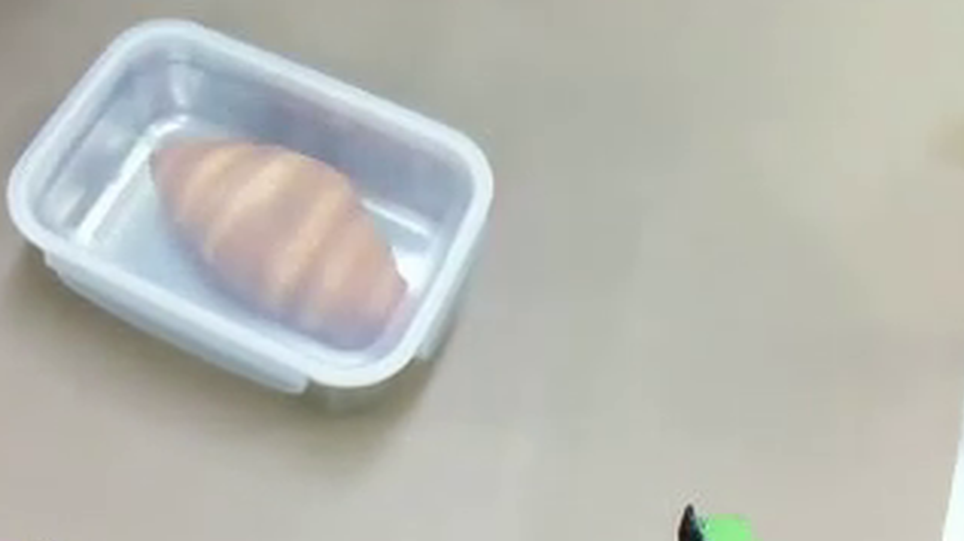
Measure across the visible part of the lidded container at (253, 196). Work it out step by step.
True size: about 19.8 cm
Edge pixels: (48, 122), (454, 300)
Size in the image = sqrt((454 - 48)^2 + (300 - 122)^2) = 443 px
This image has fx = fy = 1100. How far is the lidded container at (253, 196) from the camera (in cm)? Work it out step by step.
Distance from the camera = focal length * true size / size in the image = 1100 * 19.8 / 443 = 49.2 cm
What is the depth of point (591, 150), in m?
0.556
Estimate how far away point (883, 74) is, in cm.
59.5
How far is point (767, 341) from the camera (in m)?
0.505
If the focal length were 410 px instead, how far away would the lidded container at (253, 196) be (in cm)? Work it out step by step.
Distance from the camera = focal length * true size / size in the image = 410 * 19.8 / 443 = 18.3 cm
